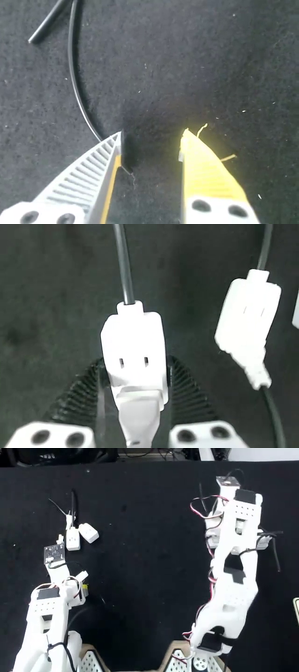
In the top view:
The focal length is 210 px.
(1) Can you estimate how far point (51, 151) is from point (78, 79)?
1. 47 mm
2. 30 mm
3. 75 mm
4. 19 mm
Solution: 1
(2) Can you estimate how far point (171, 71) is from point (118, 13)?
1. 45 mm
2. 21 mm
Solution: 1
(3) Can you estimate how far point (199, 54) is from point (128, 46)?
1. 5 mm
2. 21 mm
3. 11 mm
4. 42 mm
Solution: 4
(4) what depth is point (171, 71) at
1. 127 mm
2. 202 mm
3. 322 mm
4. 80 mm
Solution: 1
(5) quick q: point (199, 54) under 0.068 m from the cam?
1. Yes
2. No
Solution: 2
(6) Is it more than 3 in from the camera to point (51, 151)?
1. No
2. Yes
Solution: 2
